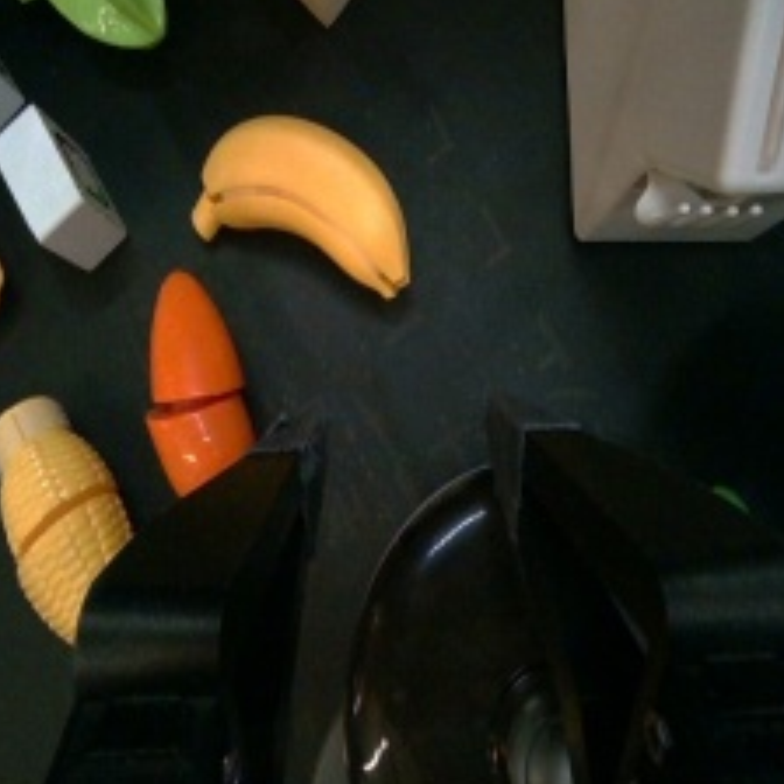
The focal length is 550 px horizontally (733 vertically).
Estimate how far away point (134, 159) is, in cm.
24.0
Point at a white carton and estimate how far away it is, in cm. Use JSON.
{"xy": [50, 176], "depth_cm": 20.3}
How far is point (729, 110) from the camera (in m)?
0.129
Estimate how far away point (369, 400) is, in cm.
22.6
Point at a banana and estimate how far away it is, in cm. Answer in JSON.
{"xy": [302, 176], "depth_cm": 20.8}
